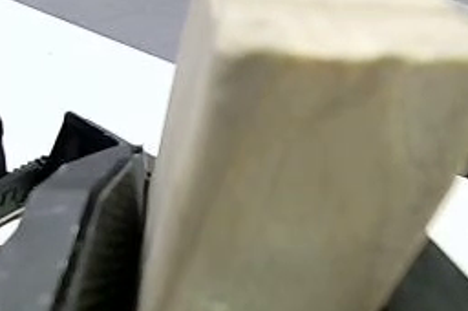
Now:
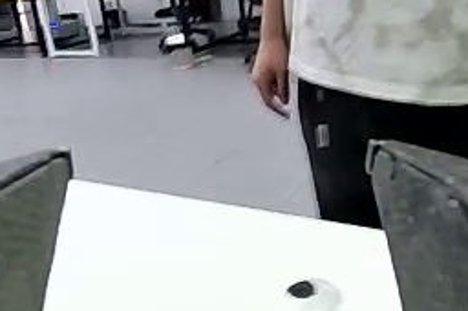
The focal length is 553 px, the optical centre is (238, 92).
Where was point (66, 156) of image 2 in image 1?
on the gripper
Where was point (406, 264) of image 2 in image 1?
on the gripper
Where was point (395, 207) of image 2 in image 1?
on the gripper
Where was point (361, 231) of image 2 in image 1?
hidden
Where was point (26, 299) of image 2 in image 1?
on the gripper
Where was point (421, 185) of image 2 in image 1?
on the gripper
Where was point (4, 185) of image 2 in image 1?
on the gripper
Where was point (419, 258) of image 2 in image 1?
on the gripper
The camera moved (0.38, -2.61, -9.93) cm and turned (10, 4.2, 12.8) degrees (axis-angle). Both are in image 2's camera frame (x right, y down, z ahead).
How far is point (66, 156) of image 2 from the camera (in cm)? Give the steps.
In image 1: it moves with the camera, so can't triangulate
Depth by eye ≈ 10.1 cm
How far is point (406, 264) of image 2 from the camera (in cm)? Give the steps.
In image 1: it moves with the camera, so can't triangulate
Depth by eye ≈ 8.8 cm
